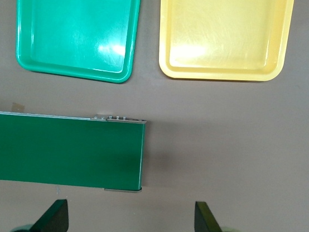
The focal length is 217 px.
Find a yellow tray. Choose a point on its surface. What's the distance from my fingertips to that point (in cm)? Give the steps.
Where the fingertips would meet: pixel (133, 206), depth ≈ 16.4 cm
Yellow tray: pixel (219, 75), depth ≈ 46.6 cm
Forward = object depth - fingertip depth = 46.6 - 16.4 = 30.2 cm
Right of the fingertips ≈ 16.5 cm
Down from the fingertips ≈ -17.3 cm
Distance = √(forward² + right² + down²) = √(30.2² + 16.5² + (-17.3)²) = 38.5 cm
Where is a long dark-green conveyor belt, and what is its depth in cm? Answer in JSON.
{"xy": [51, 155], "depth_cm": 46.0}
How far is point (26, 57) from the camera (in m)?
0.47
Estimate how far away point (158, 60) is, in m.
0.48
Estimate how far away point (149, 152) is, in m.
0.53
